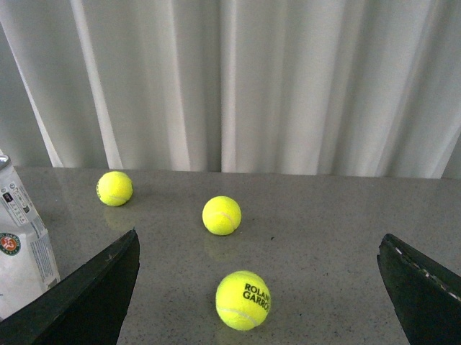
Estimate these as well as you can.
Is the can positioned to the left or right of the gripper in this frame?
=> left
Along the approach vector, what's the offset from the TCP to the can? Use inches. Leave out the unit.
=> 5.5
How far above or below the gripper's pointing line does the can sit in the in-hand camera? Use inches. Leave out the unit. Count down as positive.
=> +7.1
